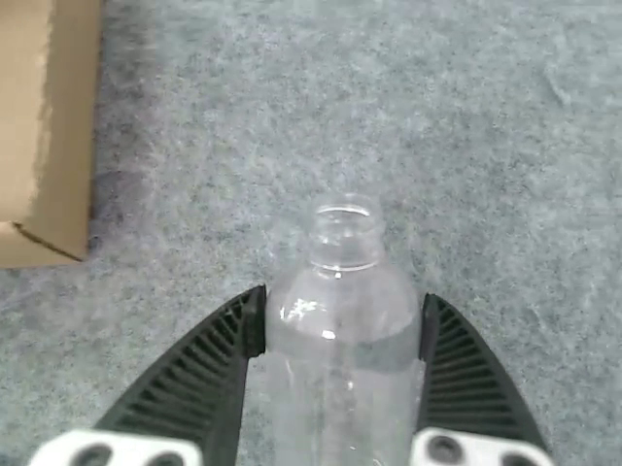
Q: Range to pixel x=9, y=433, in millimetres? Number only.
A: 174
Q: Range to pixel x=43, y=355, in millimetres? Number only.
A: 185
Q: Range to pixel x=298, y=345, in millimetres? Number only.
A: 140
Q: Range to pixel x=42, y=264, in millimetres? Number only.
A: 191
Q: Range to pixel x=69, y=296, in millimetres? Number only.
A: 194
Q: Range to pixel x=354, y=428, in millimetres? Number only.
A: 147
